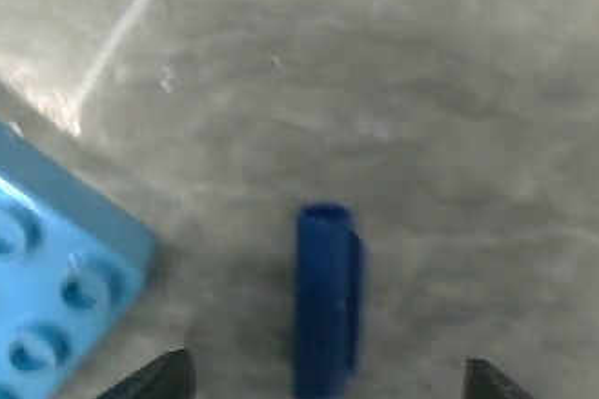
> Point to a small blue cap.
(326, 303)
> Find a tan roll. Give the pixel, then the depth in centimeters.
There isn't a tan roll in this view.
